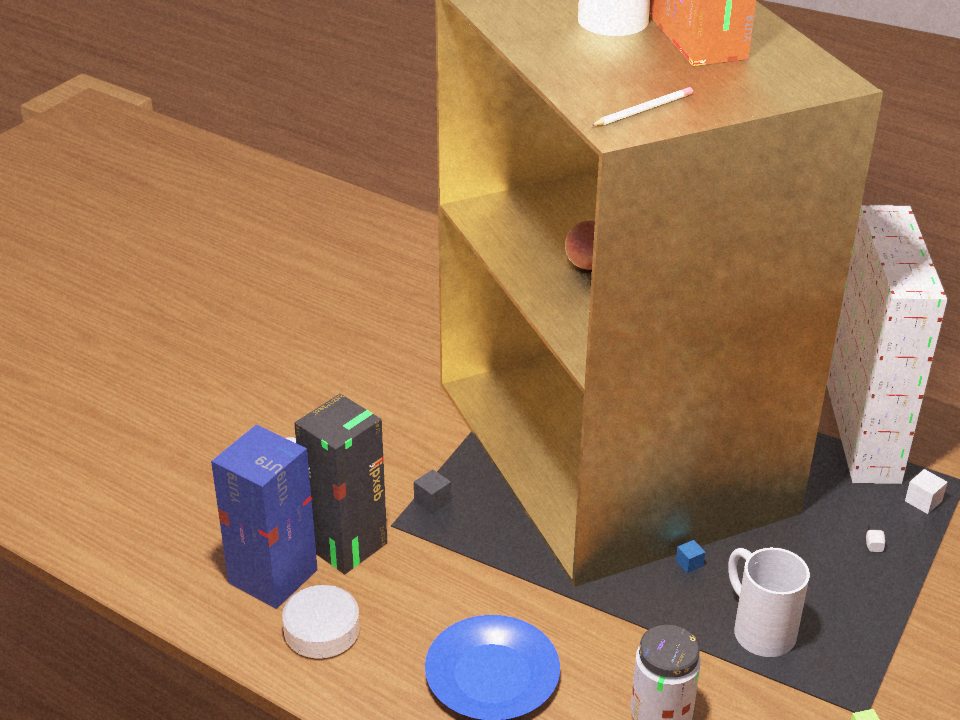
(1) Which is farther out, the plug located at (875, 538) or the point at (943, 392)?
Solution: The point at (943, 392)
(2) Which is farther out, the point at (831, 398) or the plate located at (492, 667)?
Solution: The point at (831, 398)
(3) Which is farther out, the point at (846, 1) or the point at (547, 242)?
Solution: The point at (846, 1)
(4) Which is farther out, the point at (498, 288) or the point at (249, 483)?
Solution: The point at (498, 288)
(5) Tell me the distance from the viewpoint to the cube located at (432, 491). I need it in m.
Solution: 1.79 m
